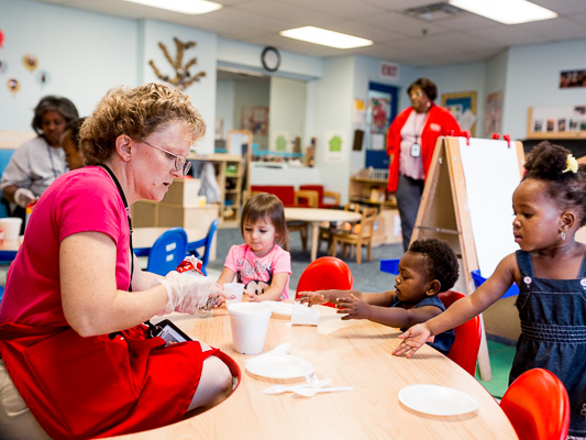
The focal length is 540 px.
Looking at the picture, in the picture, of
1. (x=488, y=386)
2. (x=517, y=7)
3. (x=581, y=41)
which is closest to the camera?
(x=488, y=386)

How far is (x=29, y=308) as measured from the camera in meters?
1.03

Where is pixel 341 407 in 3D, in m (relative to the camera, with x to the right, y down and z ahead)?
(0.09, 0.36, 1.04)

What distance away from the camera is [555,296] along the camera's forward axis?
1.65m

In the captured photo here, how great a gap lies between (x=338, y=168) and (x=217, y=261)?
423cm

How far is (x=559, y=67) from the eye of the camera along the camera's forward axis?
773 cm

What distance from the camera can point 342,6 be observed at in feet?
20.9

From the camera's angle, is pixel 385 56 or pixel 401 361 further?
pixel 385 56

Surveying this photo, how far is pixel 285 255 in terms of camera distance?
2433 millimetres

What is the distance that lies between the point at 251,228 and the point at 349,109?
743 centimetres

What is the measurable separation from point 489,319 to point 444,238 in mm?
630

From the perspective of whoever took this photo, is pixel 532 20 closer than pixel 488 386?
No

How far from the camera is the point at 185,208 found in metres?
5.48

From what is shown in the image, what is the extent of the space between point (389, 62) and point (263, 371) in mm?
9502

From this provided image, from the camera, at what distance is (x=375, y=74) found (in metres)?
9.75

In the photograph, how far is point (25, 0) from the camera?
21.1 ft

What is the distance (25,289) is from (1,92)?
20.7ft

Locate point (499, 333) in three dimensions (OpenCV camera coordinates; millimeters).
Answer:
(1291, 711, 3418)

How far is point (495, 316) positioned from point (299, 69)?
702 cm

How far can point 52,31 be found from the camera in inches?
263

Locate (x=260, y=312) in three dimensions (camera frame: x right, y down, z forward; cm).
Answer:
(-8, 22, 129)

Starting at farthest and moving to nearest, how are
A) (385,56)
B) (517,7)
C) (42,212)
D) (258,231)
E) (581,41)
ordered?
(385,56)
(581,41)
(517,7)
(258,231)
(42,212)
